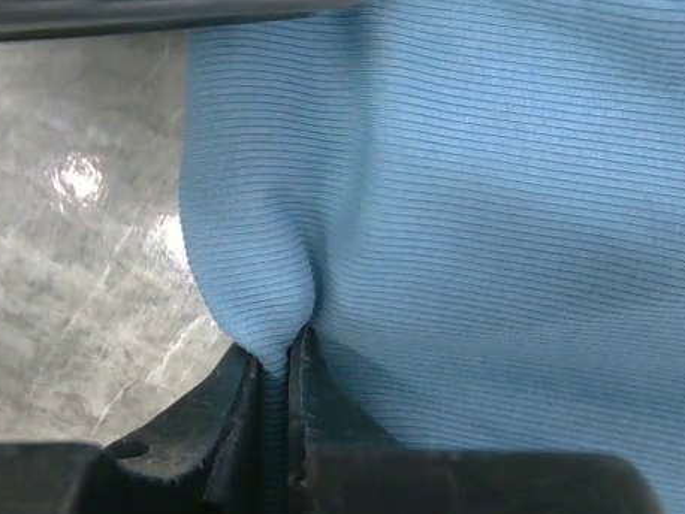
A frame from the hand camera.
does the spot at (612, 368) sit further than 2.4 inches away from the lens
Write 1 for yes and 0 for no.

1

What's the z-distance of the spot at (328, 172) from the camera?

Looks like 5.1 inches.

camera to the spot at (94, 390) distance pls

The spot at (94, 390) sits about 6.6 inches away.

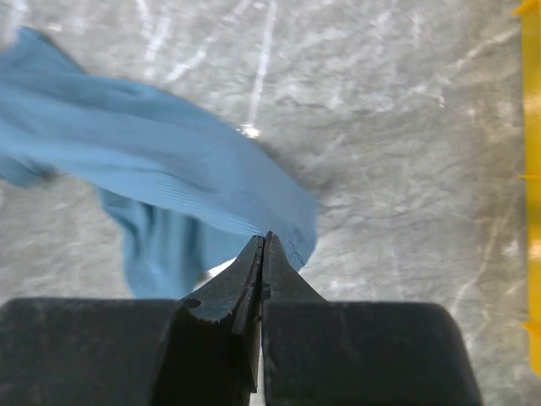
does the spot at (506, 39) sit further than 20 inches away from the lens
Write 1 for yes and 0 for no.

0

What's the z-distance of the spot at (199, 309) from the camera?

Looks like 2.8 inches.

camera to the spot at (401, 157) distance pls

The spot at (401, 157) sits about 11.2 inches away.

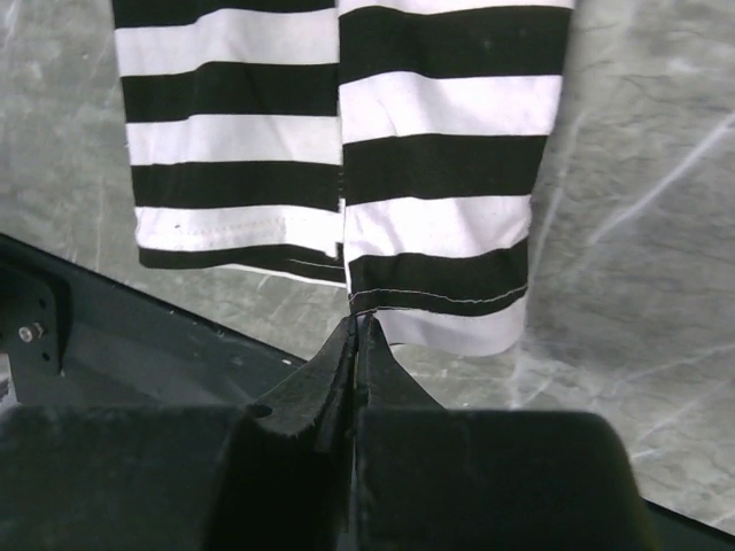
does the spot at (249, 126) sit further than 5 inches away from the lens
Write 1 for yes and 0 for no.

1

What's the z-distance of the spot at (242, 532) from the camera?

Looks like 1.5 inches.

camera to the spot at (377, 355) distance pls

The spot at (377, 355) sits about 4.2 inches away.

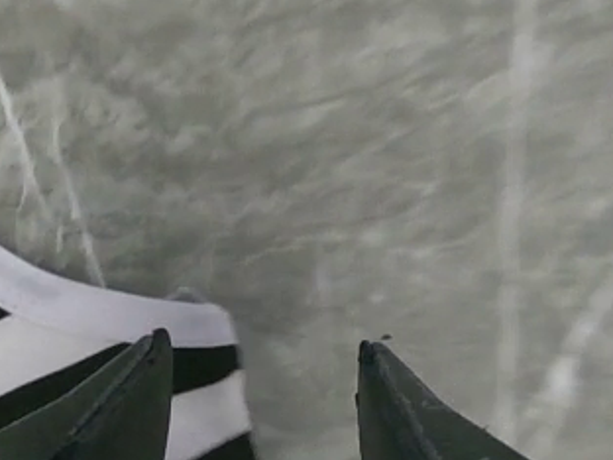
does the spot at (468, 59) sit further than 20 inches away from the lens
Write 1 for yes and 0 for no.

0

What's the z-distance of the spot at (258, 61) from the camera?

Looks like 9.1 inches.

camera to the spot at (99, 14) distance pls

The spot at (99, 14) sits about 8.3 inches away.

